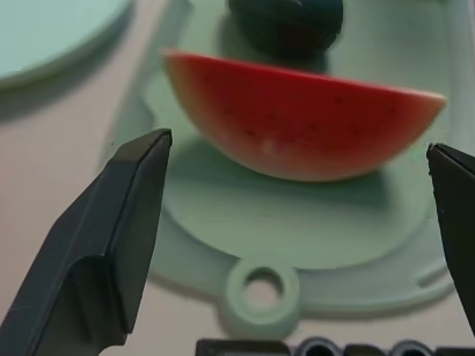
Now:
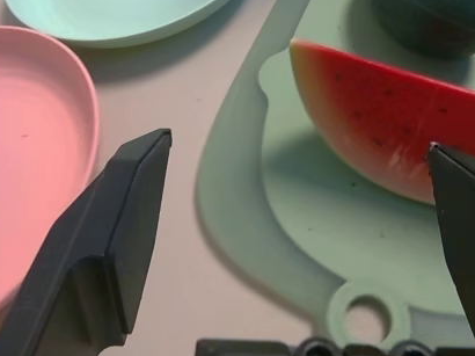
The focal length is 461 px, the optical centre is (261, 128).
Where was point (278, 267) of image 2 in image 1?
[179, 260]
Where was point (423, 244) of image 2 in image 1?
[303, 215]
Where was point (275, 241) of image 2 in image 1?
[173, 238]
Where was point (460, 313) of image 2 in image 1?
[339, 266]
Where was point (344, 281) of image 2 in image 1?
[238, 259]
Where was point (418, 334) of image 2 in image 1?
[306, 292]
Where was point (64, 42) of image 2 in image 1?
out of view
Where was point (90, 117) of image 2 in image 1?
out of view
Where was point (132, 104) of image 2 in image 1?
[22, 139]
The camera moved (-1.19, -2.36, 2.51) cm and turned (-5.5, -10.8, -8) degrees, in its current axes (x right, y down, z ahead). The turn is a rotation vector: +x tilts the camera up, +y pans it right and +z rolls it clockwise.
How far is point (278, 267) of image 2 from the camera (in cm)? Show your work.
Same point in image 1: (179, 260)
Lens distortion: small
Corrected for the turn = (179, 260) rotated by (5.5, 10.8, 8) degrees = (254, 205)
Disparity in y = 205 - 267 = -62 px
Pixels from centre = 205 - 128 = 77 px
Depth = (focal length * move down - pixels from centre * move ahead) / disparity = (461 * (-2.36) - 77 * 2.51) / (-62) = (-1087.96 - 193.27) / (-62) = -1281.23 / (-62) = 20.7 cm
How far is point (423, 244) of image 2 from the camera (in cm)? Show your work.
Same point in image 1: (303, 215)
Lens distortion: small
Corrected for the turn = (303, 215) rotated by (5.5, 10.8, 8) degrees = (382, 183)
Disparity in y = 183 - 244 = -61 px
Pixels from centre = 183 - 128 = 55 px
Depth = (focal length * move down - pixels from centre * move ahead) / disparity = (461 * (-2.36) - 55 * 2.51) / (-61) = (-1087.96 - 138.05) / (-61) = -1226.01 / (-61) = 20.1 cm
